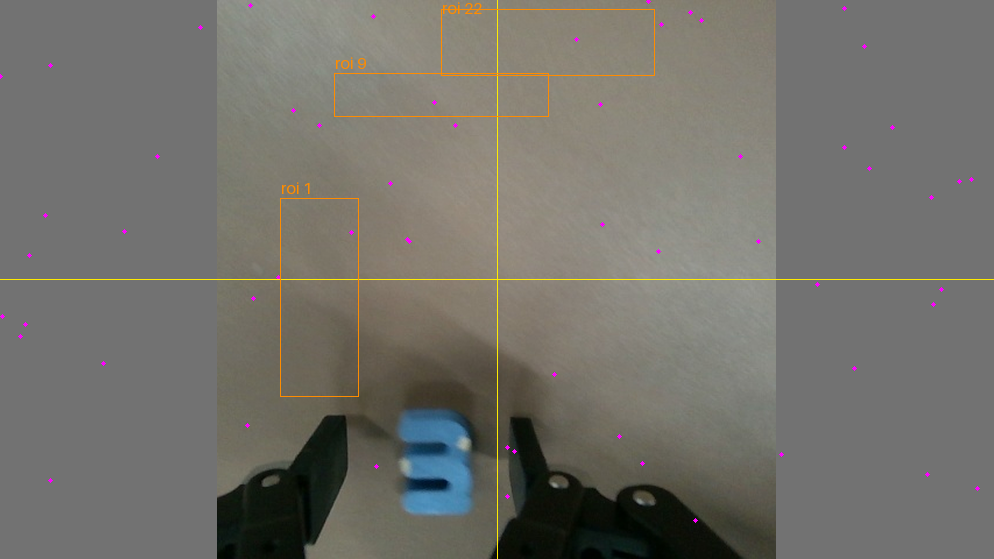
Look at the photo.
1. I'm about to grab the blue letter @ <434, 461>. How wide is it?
~2.3 cm
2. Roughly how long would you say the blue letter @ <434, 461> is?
~3.3 cm
